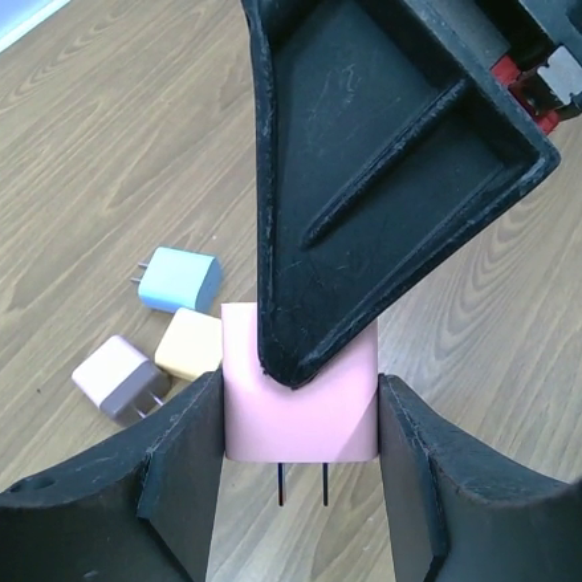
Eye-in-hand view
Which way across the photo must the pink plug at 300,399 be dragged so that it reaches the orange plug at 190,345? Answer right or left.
left
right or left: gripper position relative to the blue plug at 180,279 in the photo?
right
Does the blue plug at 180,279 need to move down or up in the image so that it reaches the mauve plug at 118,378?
down
